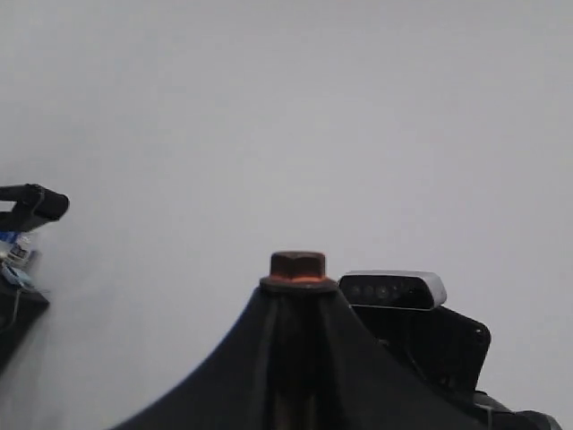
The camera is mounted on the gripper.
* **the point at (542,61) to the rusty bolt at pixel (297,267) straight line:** 66 cm.
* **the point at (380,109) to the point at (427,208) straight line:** 16 cm.
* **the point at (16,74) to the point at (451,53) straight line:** 69 cm.
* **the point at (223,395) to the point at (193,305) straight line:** 56 cm.
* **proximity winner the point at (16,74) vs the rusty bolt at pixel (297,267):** The rusty bolt at pixel (297,267).
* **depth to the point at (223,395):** 7 cm.
